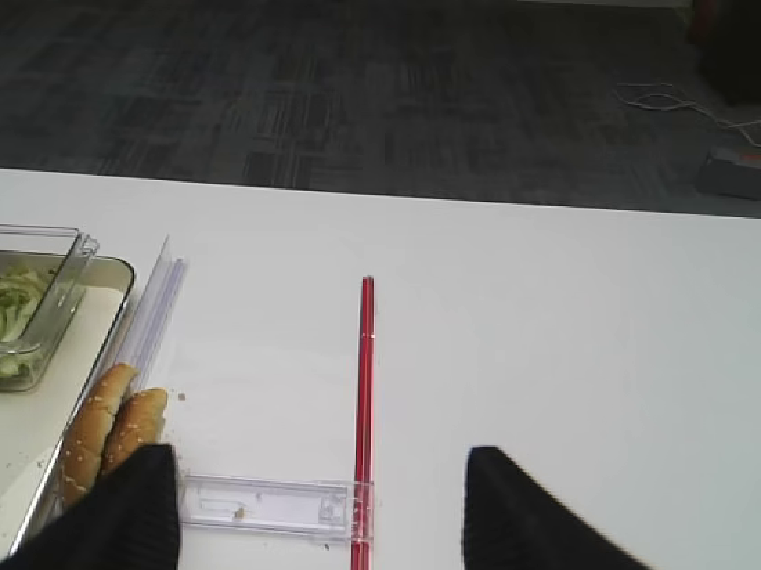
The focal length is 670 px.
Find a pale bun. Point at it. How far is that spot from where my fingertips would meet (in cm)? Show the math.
Where the fingertips would meet: at (321, 497), depth ≈ 11.9 cm
Pale bun: at (92, 425), depth ≈ 34.2 cm
Forward = object depth - fingertip depth = 34.2 - 11.9 = 22.3 cm
Right of the fingertips ≈ -11.6 cm
Down from the fingertips ≈ 2.5 cm
Total distance = √(forward² + right² + down²) = √(22.3² + (-11.6)² + 2.5²) = 25.3 cm
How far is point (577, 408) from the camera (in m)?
0.478
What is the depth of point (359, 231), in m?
0.632
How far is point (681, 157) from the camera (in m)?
1.879
